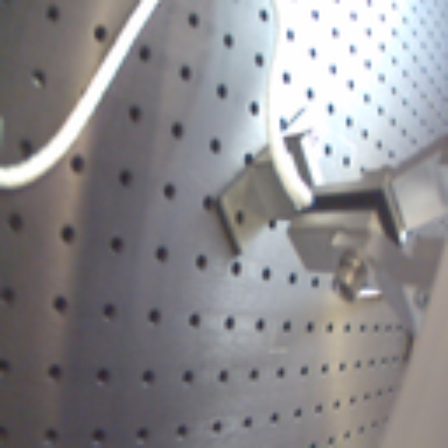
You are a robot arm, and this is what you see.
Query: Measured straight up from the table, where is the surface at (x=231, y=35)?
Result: It's 0 millimeters up.
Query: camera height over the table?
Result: The camera is at 170 millimeters.
